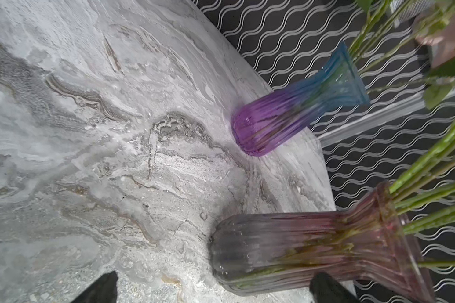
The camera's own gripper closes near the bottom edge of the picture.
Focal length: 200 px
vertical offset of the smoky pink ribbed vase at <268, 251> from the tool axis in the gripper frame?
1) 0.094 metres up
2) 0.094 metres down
2)
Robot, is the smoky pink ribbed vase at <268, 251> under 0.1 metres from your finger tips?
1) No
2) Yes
1)
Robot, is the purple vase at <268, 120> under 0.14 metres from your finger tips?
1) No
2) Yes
1)
